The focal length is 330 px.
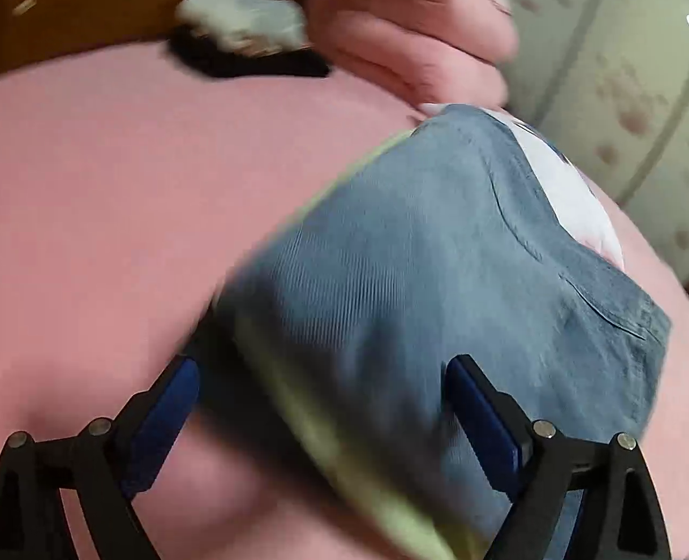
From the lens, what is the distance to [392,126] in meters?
0.596

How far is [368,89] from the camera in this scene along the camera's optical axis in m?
0.715

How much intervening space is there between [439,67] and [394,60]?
11.9 centimetres

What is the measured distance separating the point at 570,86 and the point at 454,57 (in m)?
1.127

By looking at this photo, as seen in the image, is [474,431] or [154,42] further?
[154,42]

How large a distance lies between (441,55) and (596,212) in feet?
1.770

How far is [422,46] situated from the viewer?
0.673 meters

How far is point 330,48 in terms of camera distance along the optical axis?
0.790 metres

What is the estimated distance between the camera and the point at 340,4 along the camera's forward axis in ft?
2.267

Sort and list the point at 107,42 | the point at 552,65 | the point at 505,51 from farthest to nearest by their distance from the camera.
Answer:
the point at 552,65
the point at 505,51
the point at 107,42

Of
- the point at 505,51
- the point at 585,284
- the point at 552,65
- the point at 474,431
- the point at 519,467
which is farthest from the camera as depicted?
the point at 552,65

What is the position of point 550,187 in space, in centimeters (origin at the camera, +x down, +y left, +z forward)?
(-14.2, -32.9, 43.4)

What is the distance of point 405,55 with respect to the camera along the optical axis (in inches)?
27.23

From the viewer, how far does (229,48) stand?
51.3 cm

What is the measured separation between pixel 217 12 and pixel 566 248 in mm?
722

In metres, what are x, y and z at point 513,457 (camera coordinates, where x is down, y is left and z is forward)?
(0.044, -0.043, 0.066)

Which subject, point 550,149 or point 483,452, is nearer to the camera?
point 483,452

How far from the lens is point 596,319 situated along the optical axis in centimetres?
19.3

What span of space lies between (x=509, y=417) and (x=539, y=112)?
6.369ft

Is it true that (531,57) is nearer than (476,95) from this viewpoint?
No

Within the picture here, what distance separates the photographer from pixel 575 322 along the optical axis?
0.615 feet

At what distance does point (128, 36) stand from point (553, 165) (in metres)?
0.906

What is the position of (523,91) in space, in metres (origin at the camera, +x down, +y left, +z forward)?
(-1.017, -1.015, 1.400)
